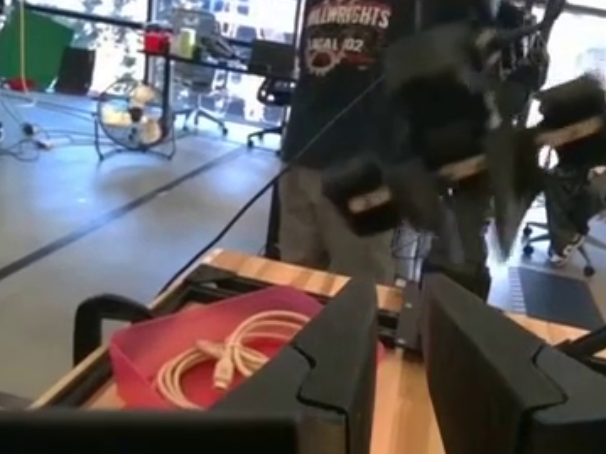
Please report the distance between the lens and point column 22, row 338. Roughly is fine.

Depth: 7 ft.

Please report the distance between the lens and point column 242, row 44. Roughly is fine.

Depth: 15 ft.

Please report the distance between the lens and point column 220, row 98. Roughly is fine.

Depth: 16 ft.

Please report the distance between the lens and point column 43, row 243. Roughly is fine.

Depth: 10 ft.

Please report the distance between the lens and point column 12, row 134. Roughly is fine.

Depth: 15 ft.

Please report the distance between the lens and point column 265, row 31. Roughly is fine.

Depth: 15 ft.

How far does the camera sit from point column 529, row 264? Roughly is fine.

11 ft.

